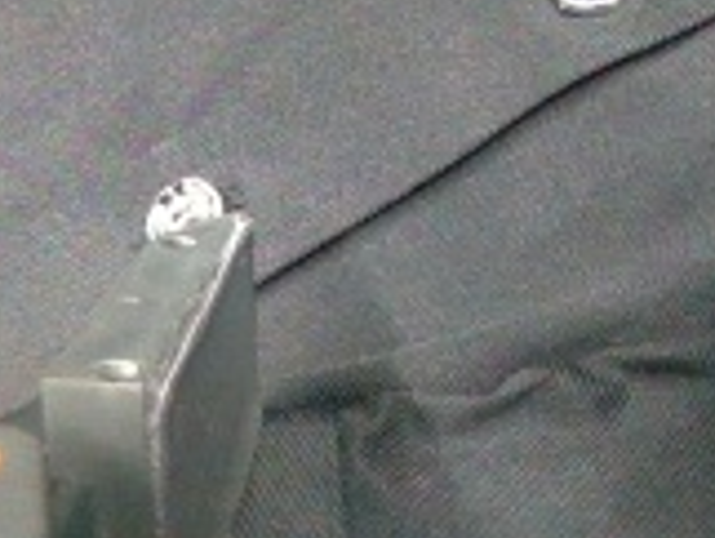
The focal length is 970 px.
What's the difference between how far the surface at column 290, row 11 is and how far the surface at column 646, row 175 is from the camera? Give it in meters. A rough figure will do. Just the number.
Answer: 0.03
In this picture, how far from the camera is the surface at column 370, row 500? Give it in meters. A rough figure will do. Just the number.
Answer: 0.11
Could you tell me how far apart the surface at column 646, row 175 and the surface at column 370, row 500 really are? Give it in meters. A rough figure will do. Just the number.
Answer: 0.05
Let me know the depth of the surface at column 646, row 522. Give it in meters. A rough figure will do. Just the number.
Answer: 0.10
